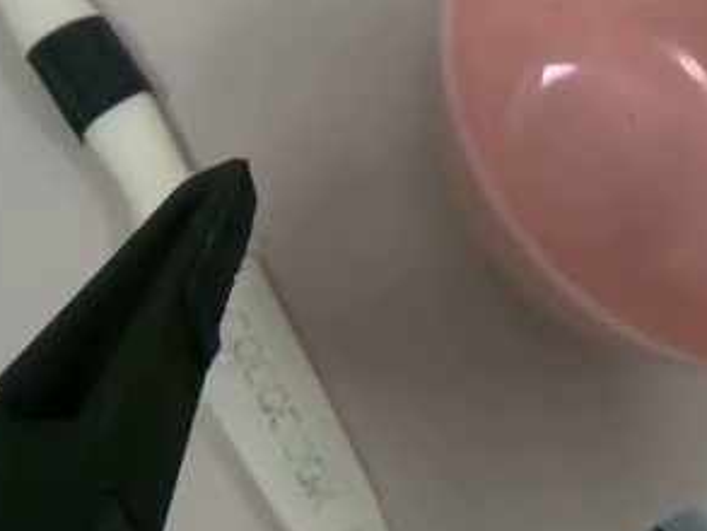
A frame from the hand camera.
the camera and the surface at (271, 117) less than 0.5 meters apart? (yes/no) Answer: yes
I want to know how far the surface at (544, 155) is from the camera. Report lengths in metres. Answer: about 0.255 meters
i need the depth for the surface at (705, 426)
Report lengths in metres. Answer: about 0.250 meters
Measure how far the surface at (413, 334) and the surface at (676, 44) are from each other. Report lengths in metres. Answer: about 0.131 meters
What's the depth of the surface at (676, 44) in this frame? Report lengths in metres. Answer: about 0.251 meters
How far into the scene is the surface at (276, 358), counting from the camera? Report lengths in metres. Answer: about 0.233 meters
